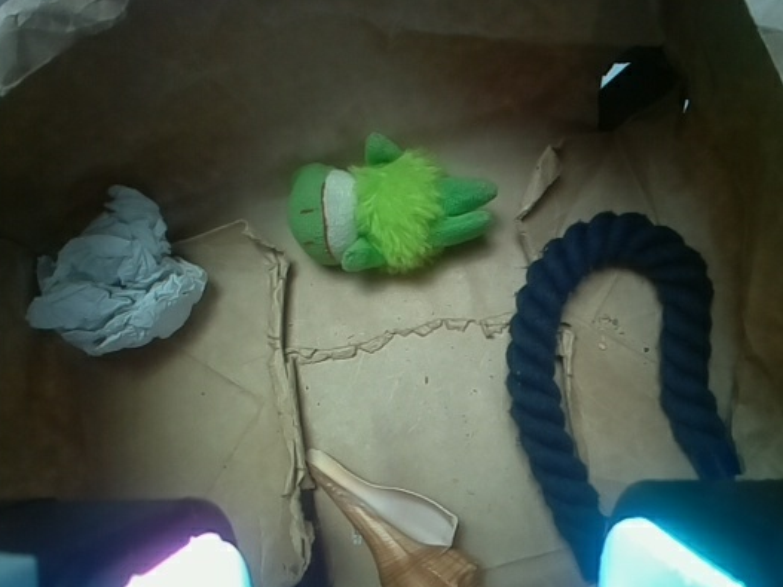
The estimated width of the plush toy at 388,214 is 7 centimeters.
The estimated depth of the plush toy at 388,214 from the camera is 18 centimeters.
